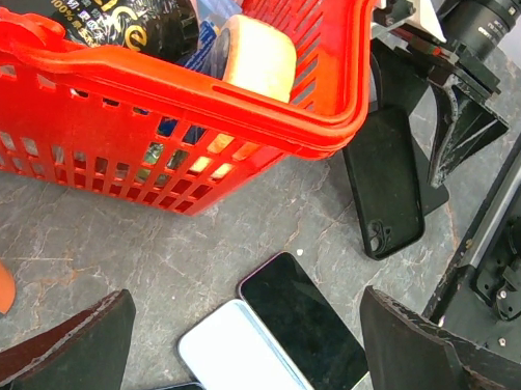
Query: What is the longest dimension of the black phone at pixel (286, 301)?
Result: Estimated 14.5 centimetres.
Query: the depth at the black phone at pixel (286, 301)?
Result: Estimated at 43.3 centimetres.
